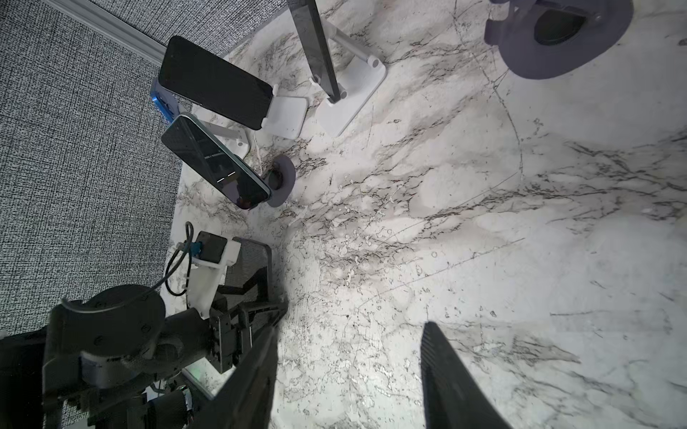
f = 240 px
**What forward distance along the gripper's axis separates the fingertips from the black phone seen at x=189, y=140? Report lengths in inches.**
9.9in

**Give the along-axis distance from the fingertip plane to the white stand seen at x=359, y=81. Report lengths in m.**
0.306m

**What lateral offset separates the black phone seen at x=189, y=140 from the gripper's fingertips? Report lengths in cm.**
18.1cm left

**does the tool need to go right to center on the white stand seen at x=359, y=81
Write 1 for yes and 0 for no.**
1

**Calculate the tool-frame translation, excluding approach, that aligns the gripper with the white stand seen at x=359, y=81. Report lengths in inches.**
1.5in right, 3.2in up

